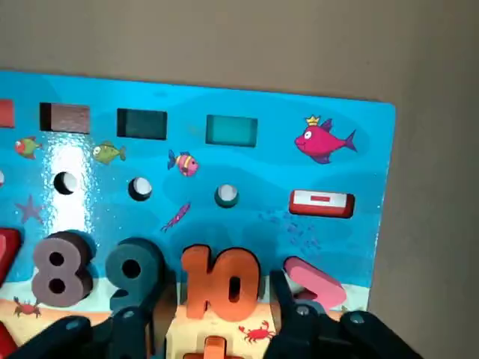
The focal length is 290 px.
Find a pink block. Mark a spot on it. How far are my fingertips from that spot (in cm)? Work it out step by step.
Where the fingertips would meet: pixel (224, 282), depth ~ 15.6 cm
Pink block: pixel (328, 292), depth ~ 15.2 cm
Forward = object depth - fingertip depth = 15.2 - 15.6 = -0.4 cm
Right of the fingertips ~ 5.5 cm
Down from the fingertips ~ 0.4 cm
Total distance = sqrt(forward**2 + right**2 + down**2) = sqrt((-0.4)**2 + 5.5**2 + 0.4**2) = 5.5 cm
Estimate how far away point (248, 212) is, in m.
0.15
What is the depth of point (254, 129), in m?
0.15
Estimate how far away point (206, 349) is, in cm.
15.6
